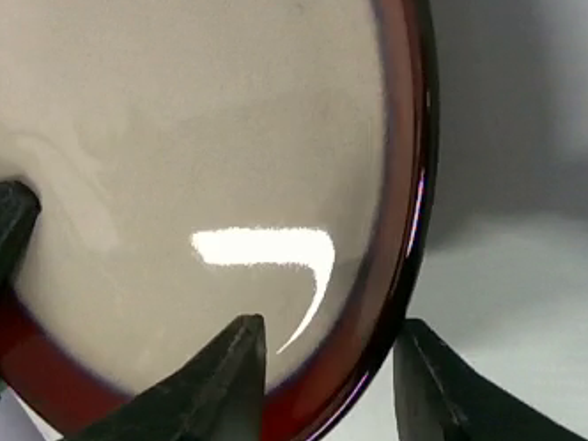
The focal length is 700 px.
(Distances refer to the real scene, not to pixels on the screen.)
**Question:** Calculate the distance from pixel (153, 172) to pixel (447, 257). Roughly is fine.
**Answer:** Just about 3 inches.

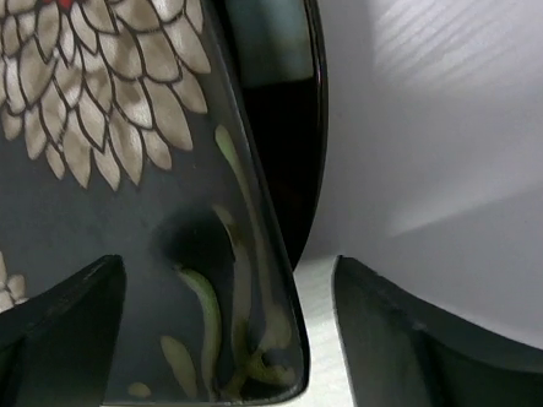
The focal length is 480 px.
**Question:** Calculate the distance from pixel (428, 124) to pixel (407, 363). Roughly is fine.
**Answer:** Just about 3 inches.

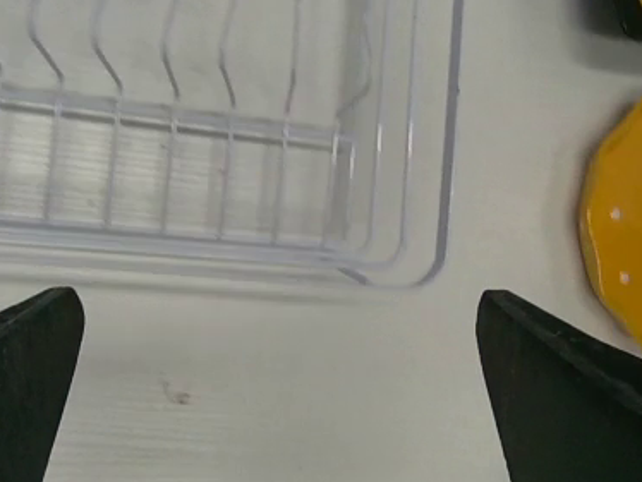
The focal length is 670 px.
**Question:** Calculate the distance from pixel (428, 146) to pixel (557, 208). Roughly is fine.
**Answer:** Just about 4 inches.

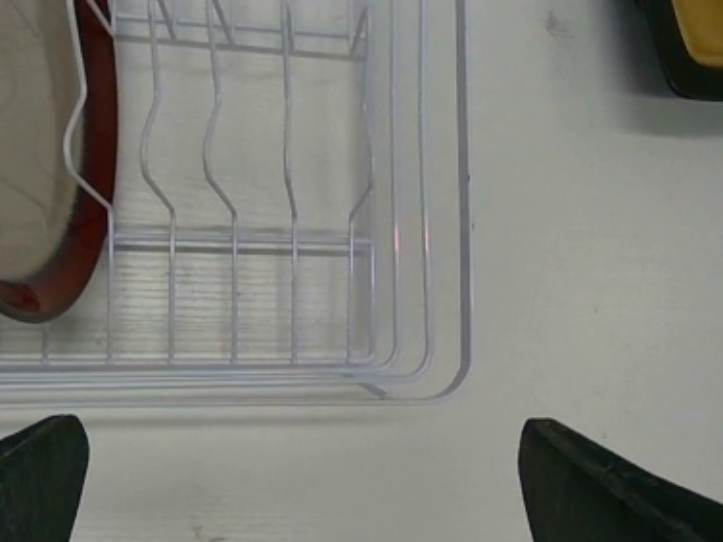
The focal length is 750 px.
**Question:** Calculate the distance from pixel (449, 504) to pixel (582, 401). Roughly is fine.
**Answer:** Just about 4 inches.

